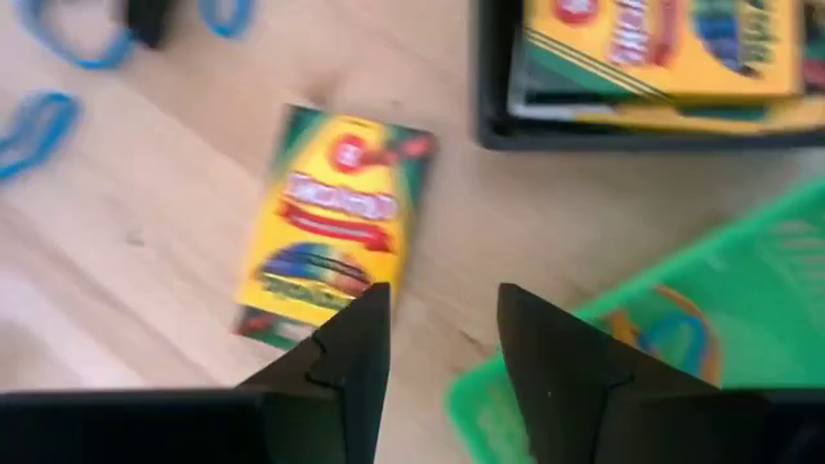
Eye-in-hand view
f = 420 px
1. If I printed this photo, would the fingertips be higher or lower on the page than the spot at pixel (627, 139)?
lower
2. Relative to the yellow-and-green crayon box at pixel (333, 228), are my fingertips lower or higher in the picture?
lower
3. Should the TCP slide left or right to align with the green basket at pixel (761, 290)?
right
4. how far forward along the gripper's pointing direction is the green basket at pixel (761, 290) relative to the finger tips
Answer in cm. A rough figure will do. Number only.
6
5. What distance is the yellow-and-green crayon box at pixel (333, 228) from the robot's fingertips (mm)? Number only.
93
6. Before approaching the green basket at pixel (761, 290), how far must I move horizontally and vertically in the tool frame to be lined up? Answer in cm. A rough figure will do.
right by 13; down by 3
